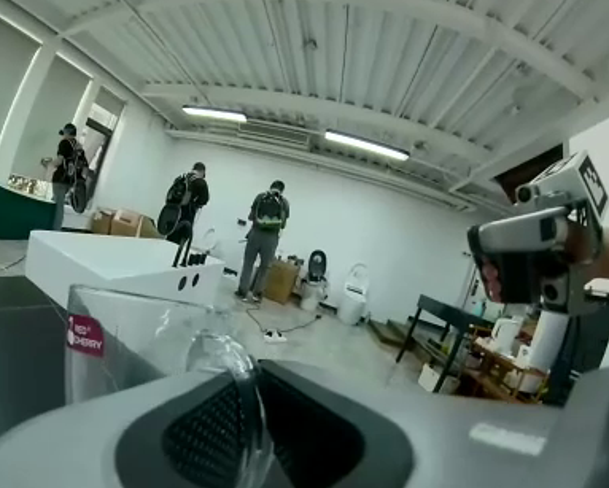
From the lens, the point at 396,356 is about 2.98 m away.
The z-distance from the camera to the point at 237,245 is 4.61 m.
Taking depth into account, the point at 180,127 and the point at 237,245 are 2.85 m apart.
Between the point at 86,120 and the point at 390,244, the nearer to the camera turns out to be the point at 86,120.
